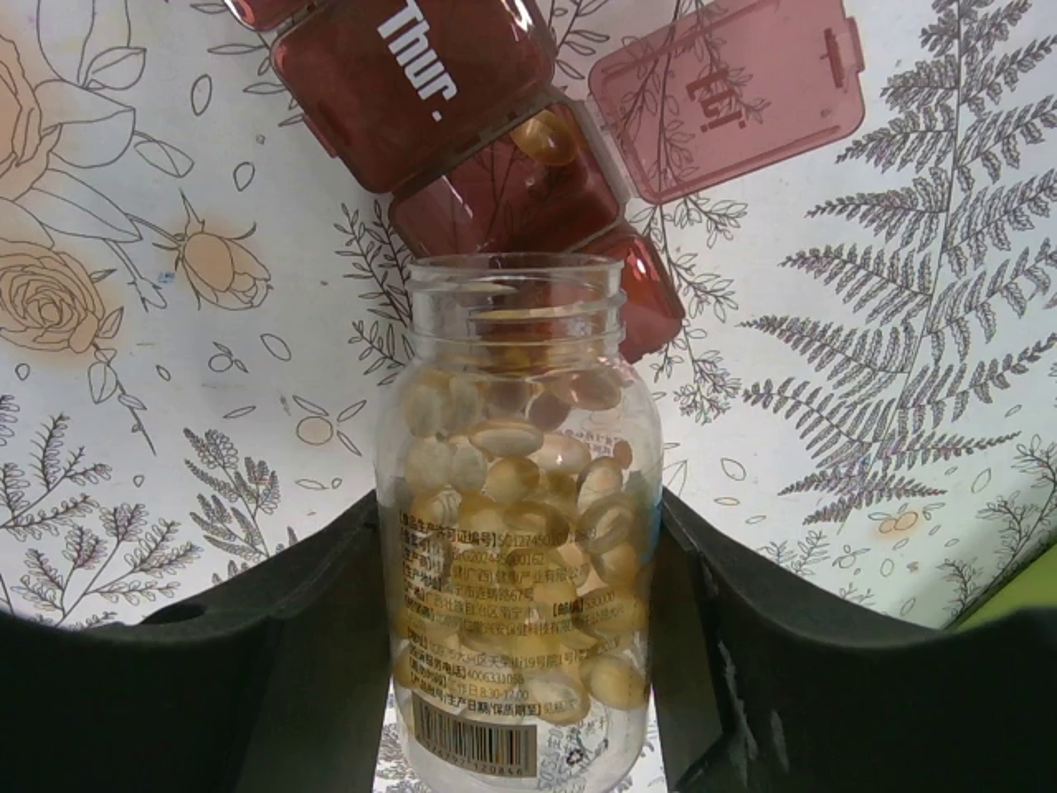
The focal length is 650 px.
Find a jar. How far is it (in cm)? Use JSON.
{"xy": [519, 446], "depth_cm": 9.8}
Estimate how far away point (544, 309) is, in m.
0.098
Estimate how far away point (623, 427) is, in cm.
10.5
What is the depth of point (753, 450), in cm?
19.1
